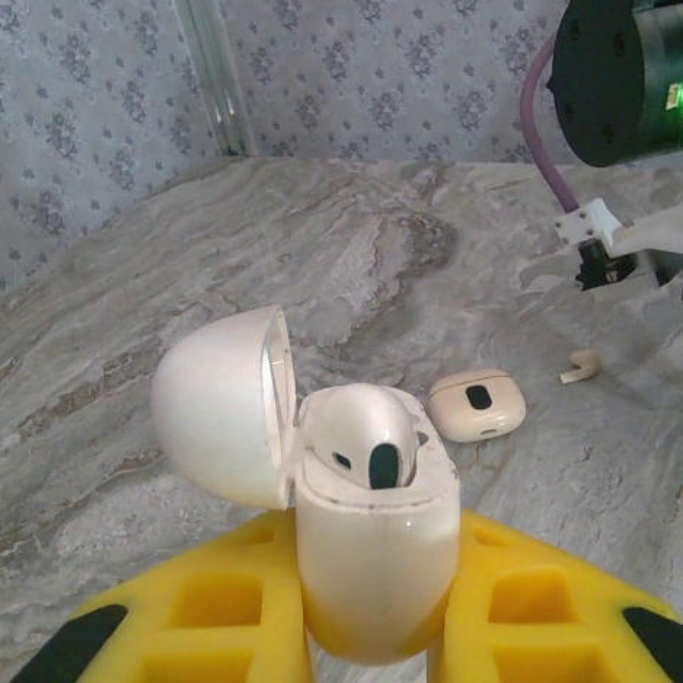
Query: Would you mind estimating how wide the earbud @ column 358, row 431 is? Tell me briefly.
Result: It's about 14 mm across.
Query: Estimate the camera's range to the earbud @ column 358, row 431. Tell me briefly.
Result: It's roughly 66 mm from the lens.
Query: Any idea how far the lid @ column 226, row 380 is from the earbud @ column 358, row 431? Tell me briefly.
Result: I'd say 17 mm.
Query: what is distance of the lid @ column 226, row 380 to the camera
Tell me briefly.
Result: 67 mm from the camera.
